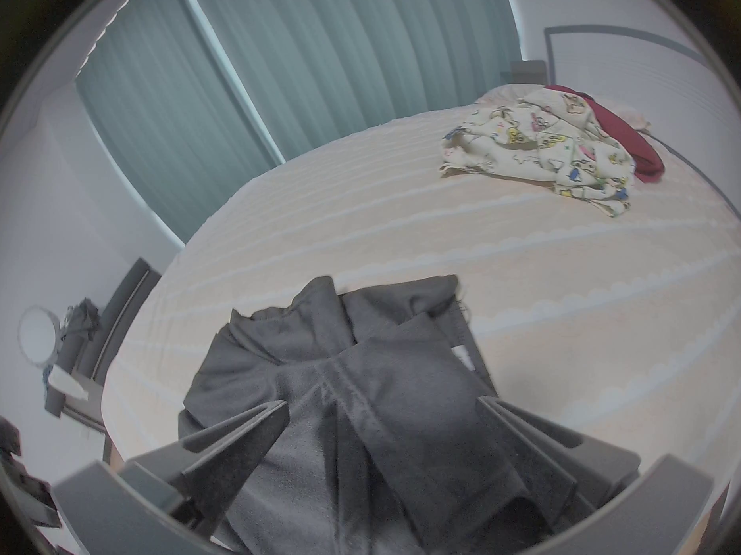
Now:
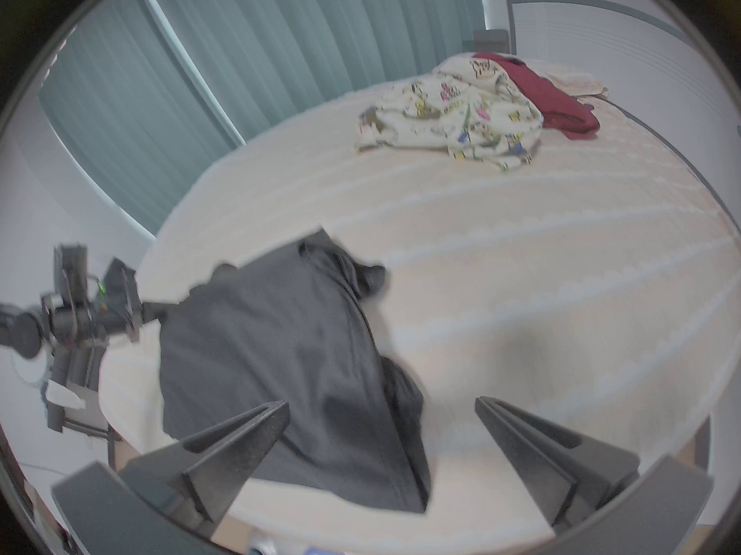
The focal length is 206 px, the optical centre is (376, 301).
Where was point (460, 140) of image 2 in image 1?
[571, 178]
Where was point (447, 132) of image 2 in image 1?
[556, 167]
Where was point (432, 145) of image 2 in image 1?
[536, 178]
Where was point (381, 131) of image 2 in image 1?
[469, 155]
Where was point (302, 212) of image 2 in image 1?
[391, 236]
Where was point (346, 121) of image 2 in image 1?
[408, 144]
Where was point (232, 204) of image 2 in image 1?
[282, 219]
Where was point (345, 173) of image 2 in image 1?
[438, 197]
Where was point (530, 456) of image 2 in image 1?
on the gripper
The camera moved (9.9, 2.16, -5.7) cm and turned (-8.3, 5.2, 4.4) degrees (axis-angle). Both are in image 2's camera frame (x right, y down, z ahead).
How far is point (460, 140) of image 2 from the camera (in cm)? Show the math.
In image 1: (571, 178)
Lens distortion: too large to triangulate
Depth by eye ≈ 21.9 cm
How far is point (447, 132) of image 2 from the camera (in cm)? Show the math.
In image 1: (556, 167)
Lens distortion: too large to triangulate
Depth by eye ≈ 22.5 cm
